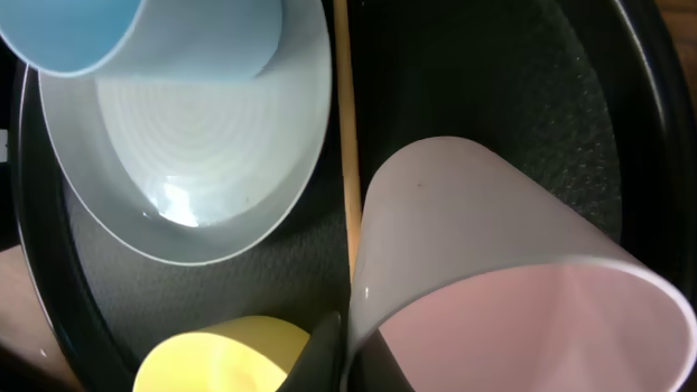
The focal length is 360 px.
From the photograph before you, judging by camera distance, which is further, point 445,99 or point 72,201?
point 72,201

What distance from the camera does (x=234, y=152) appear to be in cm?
19.8

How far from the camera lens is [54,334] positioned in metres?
0.250

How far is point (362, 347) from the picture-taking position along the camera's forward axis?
0.072 m

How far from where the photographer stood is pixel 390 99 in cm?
16.6

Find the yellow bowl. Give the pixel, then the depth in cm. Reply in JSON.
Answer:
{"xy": [216, 361], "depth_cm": 18.6}

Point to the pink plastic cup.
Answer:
(484,266)

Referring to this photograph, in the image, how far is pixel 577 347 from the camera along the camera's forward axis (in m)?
0.103

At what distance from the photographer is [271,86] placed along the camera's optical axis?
184mm

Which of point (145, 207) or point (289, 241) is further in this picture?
point (145, 207)

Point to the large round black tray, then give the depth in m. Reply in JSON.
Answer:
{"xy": [529, 75], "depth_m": 0.146}

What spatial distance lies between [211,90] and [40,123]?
0.138 m

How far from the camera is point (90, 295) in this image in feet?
0.853

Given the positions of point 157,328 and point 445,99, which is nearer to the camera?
point 445,99

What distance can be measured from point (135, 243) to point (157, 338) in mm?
74

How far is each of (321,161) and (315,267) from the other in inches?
2.19

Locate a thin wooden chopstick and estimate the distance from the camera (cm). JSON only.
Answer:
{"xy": [345, 120], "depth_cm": 17.1}

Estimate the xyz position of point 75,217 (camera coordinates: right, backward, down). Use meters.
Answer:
(-0.194, -0.255, 0.016)

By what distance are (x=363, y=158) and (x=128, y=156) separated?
15.5 centimetres

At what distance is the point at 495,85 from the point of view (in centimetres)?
15.1

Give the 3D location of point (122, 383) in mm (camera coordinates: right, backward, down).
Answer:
(-160, -254, 133)
